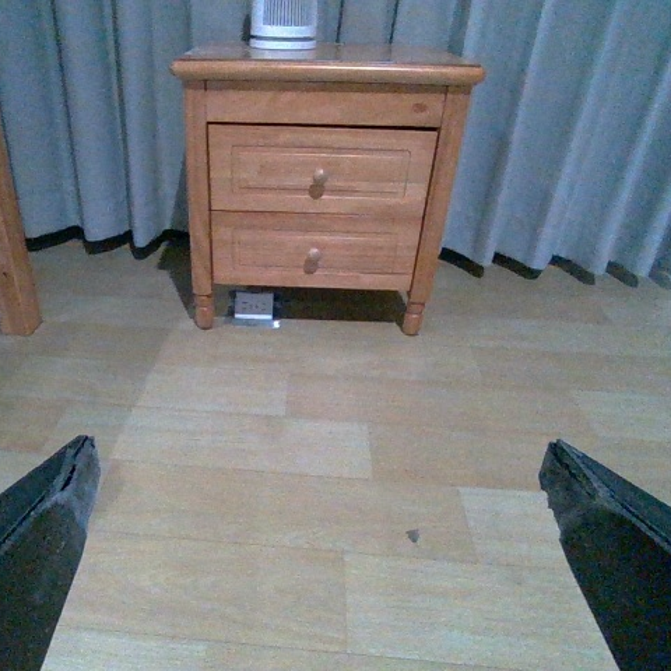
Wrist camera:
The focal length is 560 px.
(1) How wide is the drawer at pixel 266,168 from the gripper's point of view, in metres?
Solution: about 0.139 m
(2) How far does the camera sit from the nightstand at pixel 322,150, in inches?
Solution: about 36.1 in
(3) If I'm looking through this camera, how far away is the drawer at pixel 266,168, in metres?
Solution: about 0.932 m
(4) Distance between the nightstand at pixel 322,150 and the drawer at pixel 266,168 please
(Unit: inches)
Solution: about 3.8 in
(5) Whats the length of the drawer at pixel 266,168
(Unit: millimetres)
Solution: about 368 mm
